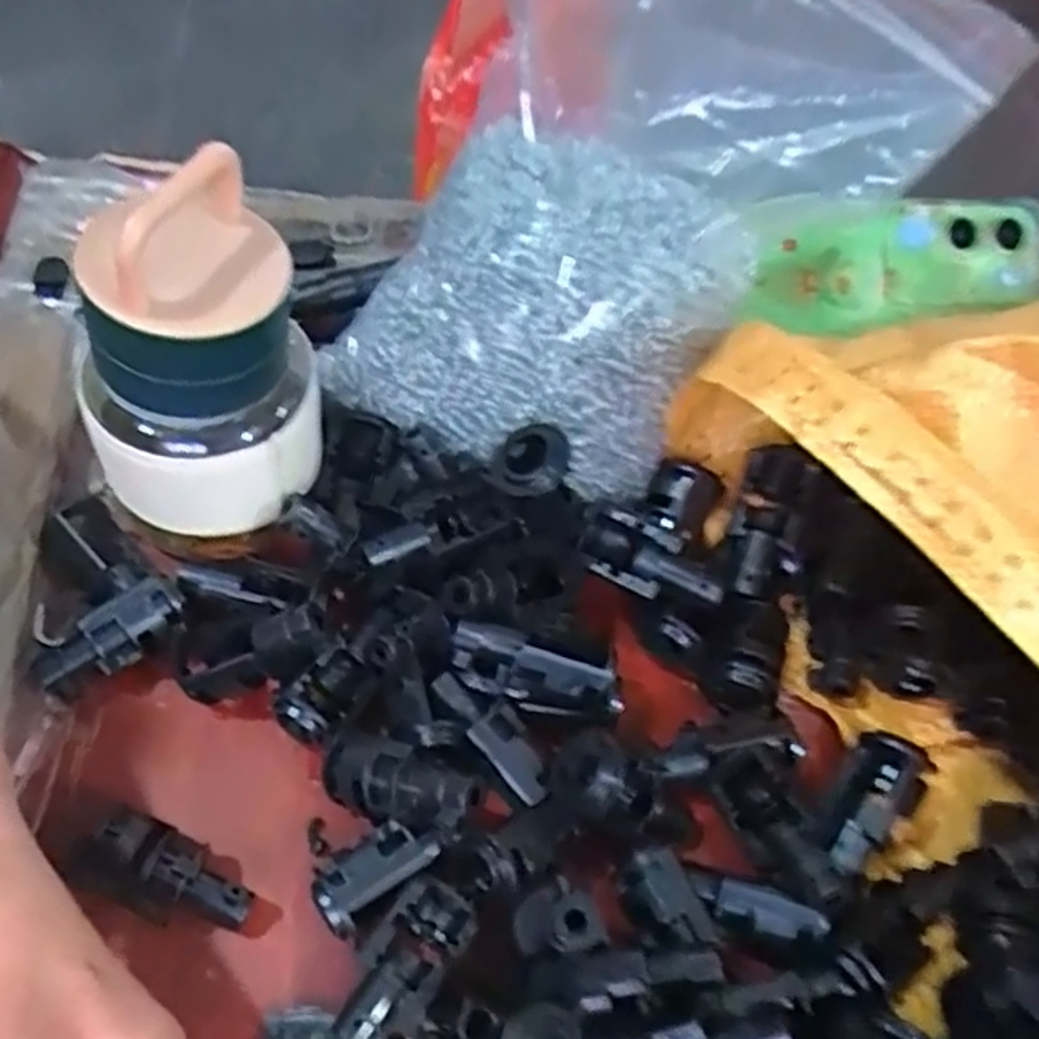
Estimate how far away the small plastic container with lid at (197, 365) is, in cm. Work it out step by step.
Edge pixels: (167, 176), (251, 535)
Real size ≈ 11.7 cm
Size in pixels = √((251 − 167)² + (535 − 176)²) = 369 px
Focal length ≈ 910 px
Distance from the camera = focal length × real size / size in pixels = 910 × 11.7 / 369 = 28.9 cm
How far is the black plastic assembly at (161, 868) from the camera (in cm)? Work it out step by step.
Edge pixels: (80, 834), (249, 916)
Real size ≈ 5.8 cm
Size in pixels = √((249 − 80)² + (916 − 834)²) = 188 px
Distance from the camera = focal length × real size / size in pixels = 910 × 5.8 / 188 = 28.1 cm
